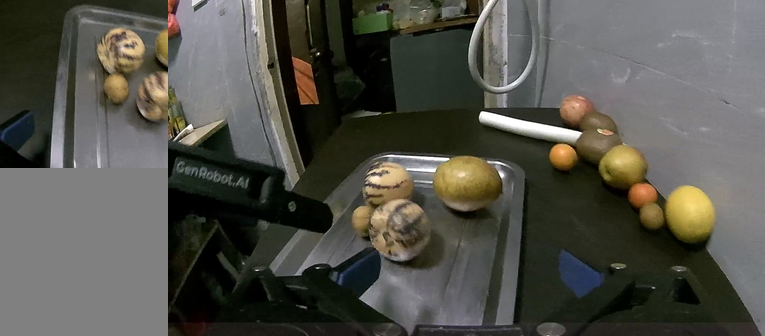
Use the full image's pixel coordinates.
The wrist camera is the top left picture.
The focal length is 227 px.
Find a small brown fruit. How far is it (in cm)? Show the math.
Pixel: (116, 89)
Opposite edges: (106, 78), (126, 98)
Size in the image = √((126 − 106)² + (98 − 78)²) = 28 px
Physical size ≈ 3.0 cm
Depth = focal length × physical size ÷ size in the image = 227 × 3.0 ÷ 28 = 24.3 cm
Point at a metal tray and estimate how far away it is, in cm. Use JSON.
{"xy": [61, 75], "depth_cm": 23.0}
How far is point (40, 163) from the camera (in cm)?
18.1
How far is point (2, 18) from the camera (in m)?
0.287
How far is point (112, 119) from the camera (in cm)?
22.8
